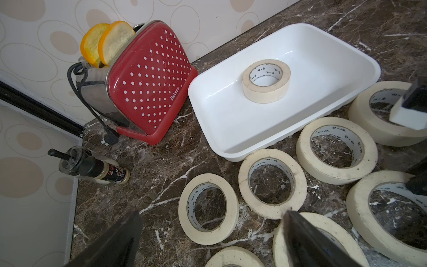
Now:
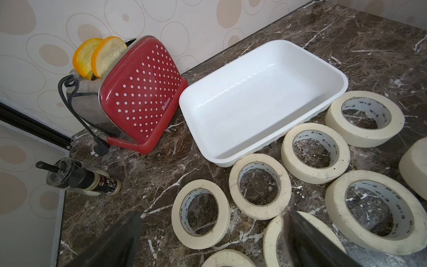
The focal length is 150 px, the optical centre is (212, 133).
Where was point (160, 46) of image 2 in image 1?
[169, 31]
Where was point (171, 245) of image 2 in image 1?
[178, 237]
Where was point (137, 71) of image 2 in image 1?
[144, 58]
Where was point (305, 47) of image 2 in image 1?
[329, 31]
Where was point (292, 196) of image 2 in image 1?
[307, 196]
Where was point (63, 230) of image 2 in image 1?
[77, 215]
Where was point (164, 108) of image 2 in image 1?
[173, 98]
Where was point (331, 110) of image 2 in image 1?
[356, 103]
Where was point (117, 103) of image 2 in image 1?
[125, 92]
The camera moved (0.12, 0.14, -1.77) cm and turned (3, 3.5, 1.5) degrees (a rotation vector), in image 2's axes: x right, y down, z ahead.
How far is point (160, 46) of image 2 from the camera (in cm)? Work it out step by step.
Match in image 1: (169, 31)
Lens distortion: small, but non-square pixels can throw off triangulation
Estimated depth ~ 39.9 cm
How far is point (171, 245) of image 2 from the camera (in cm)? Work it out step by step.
Match in image 1: (178, 237)
Lens distortion: small, but non-square pixels can throw off triangulation
Estimated depth ~ 30.5 cm
